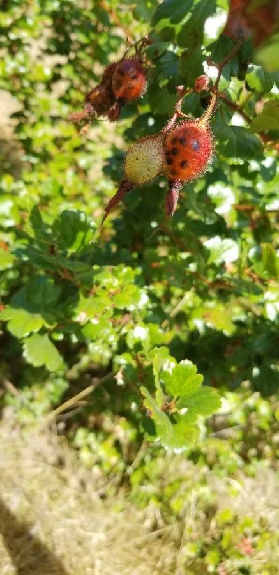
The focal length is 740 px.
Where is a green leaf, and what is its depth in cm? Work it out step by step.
Pixel: (158, 416)
Endpoints: (142, 385), (169, 440)
Size in the image = √((169 - 142)² + (440 - 385)²) = 61 px
Real size ≈ 1.7 cm
Depth = focal length · real size / size in the image = 740 · 1.7 / 61 = 20.6 cm
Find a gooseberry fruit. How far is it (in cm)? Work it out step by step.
Pixel: (186, 156)
Endpoints: (166, 214), (200, 119)
Size in the image = √((200 - 166)² + (214 - 119)²) = 101 px
Real size ≈ 2.5 cm
Depth = focal length · real size / size in the image = 740 · 2.5 / 101 = 18.3 cm
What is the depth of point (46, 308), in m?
0.255
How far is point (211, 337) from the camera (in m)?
0.299
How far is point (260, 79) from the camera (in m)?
0.195
